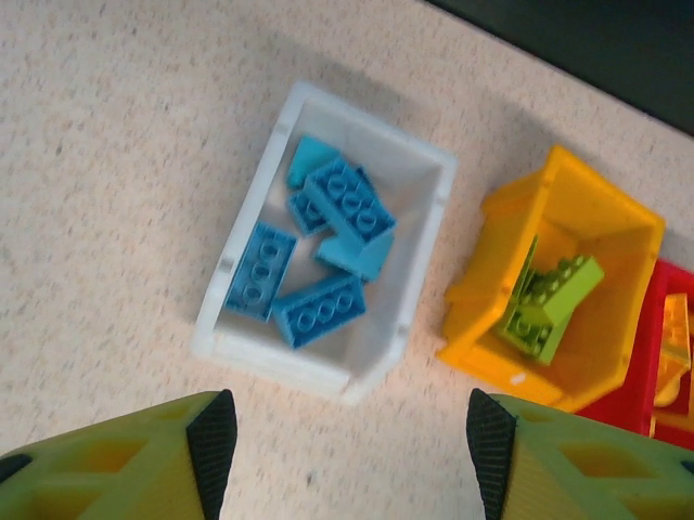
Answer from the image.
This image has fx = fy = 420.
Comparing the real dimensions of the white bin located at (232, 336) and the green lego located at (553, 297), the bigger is the white bin.
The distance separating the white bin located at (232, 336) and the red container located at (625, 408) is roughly 11.7 inches.
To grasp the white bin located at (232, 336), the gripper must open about 4.7 inches.
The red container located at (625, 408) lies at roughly 12.5 inches from the camera.
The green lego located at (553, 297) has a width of 1.3 inches.
